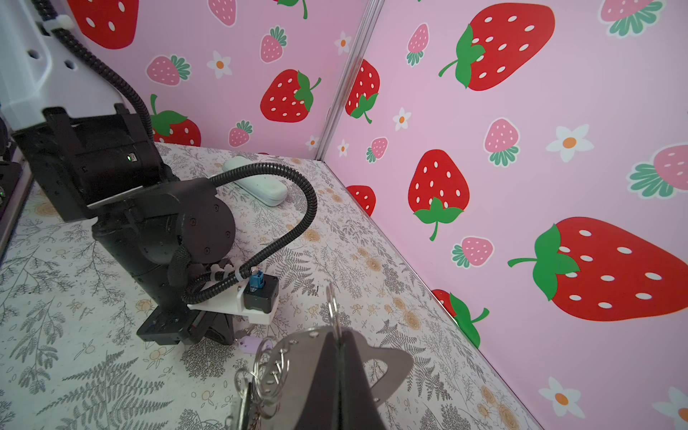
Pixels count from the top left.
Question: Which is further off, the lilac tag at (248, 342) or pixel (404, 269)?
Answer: pixel (404, 269)

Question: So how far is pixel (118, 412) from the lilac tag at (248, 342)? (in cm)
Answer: around 14.4 centimeters

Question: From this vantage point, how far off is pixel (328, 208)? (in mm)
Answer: around 731 millimeters

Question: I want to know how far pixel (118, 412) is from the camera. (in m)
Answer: around 0.256 meters

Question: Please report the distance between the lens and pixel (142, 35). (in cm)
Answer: around 55.3 centimeters

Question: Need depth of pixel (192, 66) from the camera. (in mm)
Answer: around 633 millimeters

